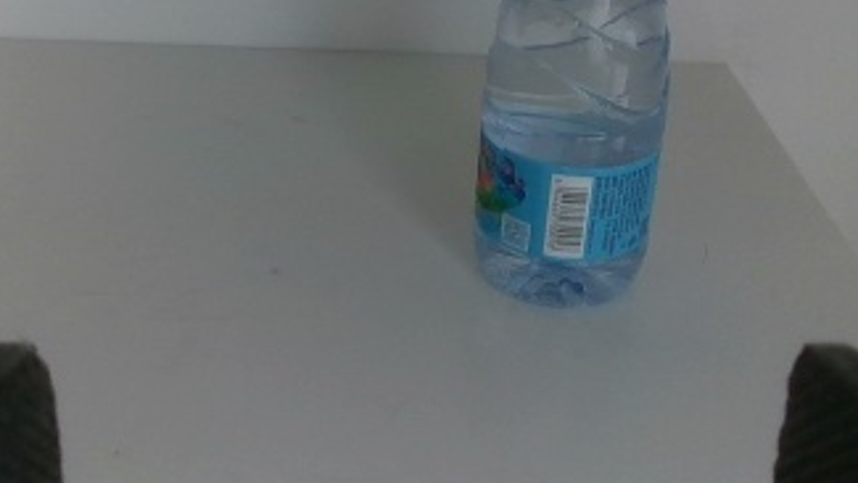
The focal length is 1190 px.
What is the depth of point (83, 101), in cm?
59.6
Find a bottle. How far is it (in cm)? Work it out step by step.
Position in the image: (576, 67)
Opposite edges: (490, 62), (666, 81)
Span in the image = √((666 - 490)² + (81 - 62)²) = 177 px
Real span ≈ 6.1 cm
Distance from the camera = focal length × real span / span in the image = 1190 × 6.1 / 177 = 41.0 cm
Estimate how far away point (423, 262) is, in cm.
47.8
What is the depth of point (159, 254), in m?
0.47
